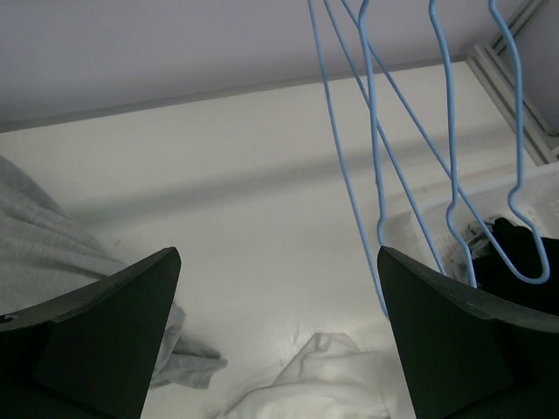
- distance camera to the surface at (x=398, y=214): 62.0 cm
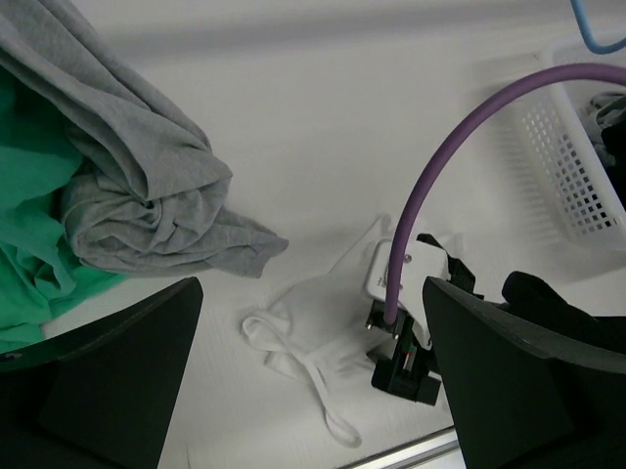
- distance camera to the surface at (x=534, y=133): 47.5 cm
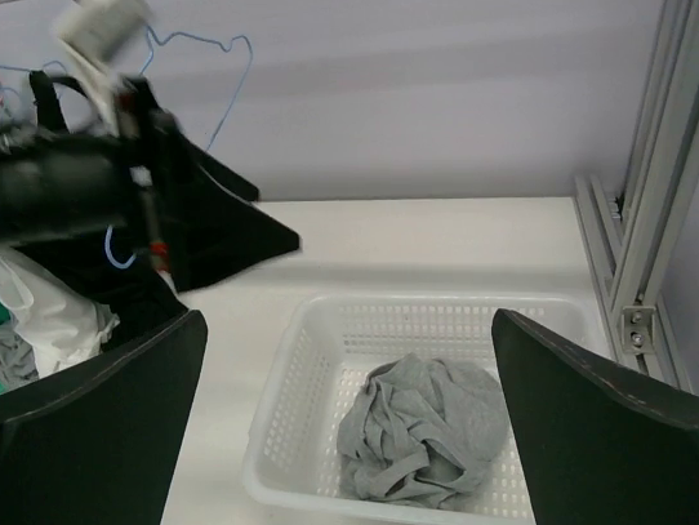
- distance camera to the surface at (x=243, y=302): 81.3 cm
